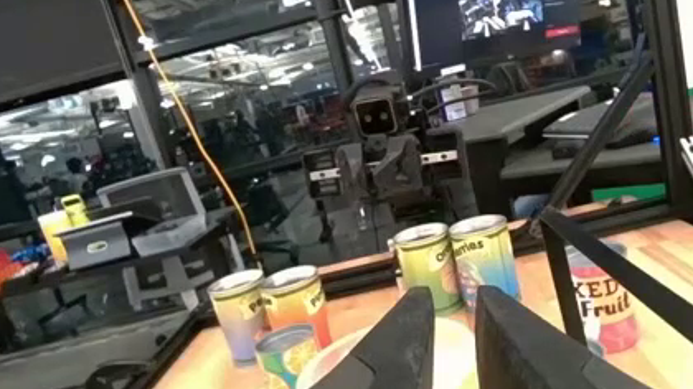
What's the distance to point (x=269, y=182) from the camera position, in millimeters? 3725 mm
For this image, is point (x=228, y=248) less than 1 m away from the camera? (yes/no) No
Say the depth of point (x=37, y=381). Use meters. 3.460 m
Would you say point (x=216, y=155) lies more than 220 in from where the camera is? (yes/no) No
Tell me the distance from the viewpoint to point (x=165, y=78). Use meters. 3.569 m
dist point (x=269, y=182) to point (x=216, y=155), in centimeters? 39.7 cm
